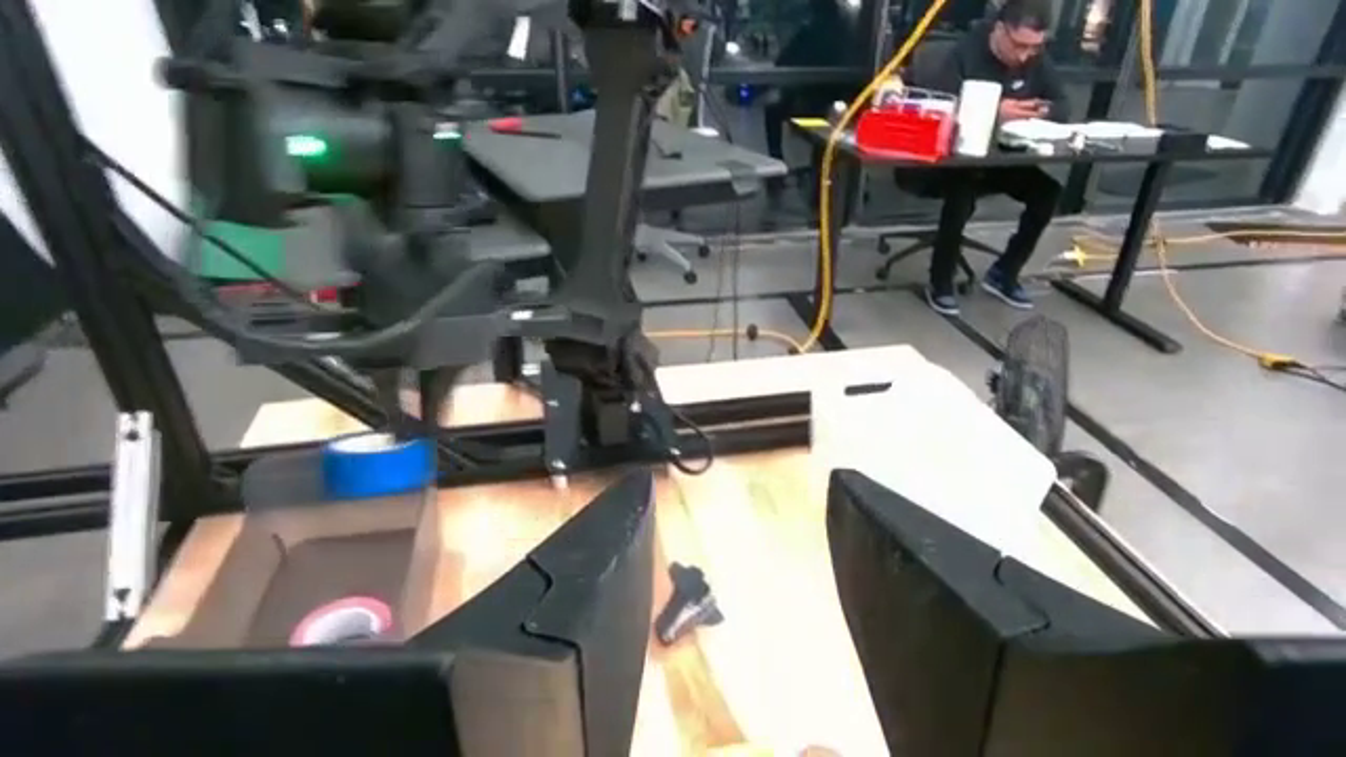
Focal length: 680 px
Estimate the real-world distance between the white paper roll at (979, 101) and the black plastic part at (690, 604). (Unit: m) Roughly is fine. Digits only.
2.11
